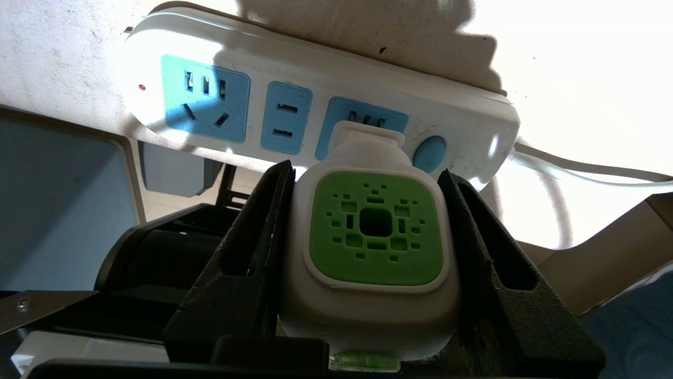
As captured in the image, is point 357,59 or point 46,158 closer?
point 357,59

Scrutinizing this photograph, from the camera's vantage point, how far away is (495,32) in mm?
148

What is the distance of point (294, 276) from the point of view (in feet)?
0.253

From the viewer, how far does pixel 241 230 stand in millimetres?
84

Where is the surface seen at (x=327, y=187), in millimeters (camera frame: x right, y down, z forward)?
(-3, -1, 88)

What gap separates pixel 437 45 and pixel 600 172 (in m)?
0.129

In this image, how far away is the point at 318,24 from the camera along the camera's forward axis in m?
0.149

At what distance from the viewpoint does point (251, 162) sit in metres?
0.174

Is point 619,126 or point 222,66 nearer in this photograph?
point 222,66

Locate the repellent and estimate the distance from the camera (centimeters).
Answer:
[368, 253], 7.9 centimeters

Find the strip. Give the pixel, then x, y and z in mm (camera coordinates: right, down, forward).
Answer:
(316, 105), at (-9, -36, 144)

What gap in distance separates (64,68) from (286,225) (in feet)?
0.522

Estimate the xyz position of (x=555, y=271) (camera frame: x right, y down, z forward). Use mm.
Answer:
(798, 300, 1240)

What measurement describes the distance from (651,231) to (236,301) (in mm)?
1403

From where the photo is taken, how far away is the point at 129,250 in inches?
14.61

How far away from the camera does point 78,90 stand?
174 millimetres

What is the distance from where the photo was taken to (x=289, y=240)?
0.274 feet

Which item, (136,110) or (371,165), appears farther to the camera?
(136,110)

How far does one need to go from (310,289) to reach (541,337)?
0.045 m
